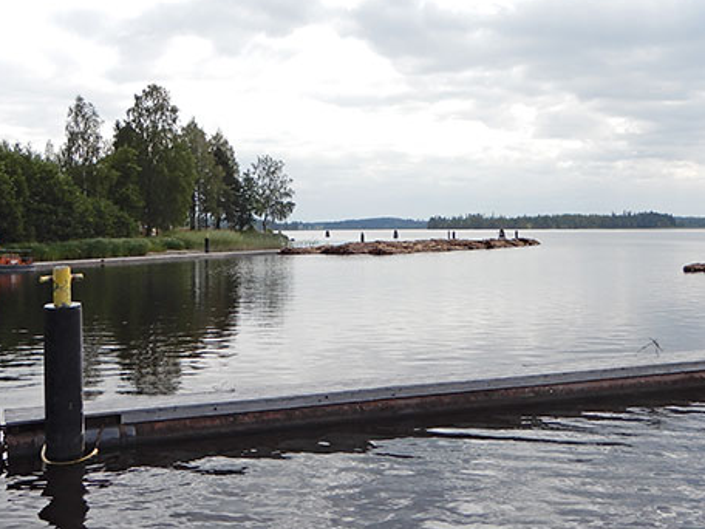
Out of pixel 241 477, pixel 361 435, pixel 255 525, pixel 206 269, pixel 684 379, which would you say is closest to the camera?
pixel 255 525

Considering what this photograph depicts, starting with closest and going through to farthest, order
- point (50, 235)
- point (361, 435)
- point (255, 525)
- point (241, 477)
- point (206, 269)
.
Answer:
point (255, 525), point (241, 477), point (361, 435), point (206, 269), point (50, 235)

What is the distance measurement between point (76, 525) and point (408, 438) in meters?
5.42

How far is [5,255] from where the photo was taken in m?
53.3

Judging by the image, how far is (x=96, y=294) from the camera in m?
36.7

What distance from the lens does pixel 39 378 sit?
1707 centimetres

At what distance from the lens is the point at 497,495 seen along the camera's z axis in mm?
9775

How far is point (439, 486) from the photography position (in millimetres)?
10115

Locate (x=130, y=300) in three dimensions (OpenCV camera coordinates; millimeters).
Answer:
(-9872, 1595, 33839)

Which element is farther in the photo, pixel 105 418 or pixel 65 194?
pixel 65 194

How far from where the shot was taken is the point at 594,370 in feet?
49.9

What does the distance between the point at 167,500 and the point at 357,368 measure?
29.0 ft

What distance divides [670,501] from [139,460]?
23.4 feet

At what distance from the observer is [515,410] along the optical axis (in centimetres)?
1413

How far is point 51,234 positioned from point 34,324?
4940cm

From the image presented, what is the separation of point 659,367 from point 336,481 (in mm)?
8523

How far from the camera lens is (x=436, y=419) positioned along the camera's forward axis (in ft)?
44.4

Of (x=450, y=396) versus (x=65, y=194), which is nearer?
(x=450, y=396)

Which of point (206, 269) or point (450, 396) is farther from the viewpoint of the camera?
point (206, 269)

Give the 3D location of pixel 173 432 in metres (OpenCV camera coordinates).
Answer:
(-2.80, 2.61, 12.03)

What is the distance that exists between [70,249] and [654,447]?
61868mm

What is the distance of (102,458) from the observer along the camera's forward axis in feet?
36.7

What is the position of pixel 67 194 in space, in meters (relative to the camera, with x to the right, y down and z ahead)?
(-27.78, -6.87, 73.40)
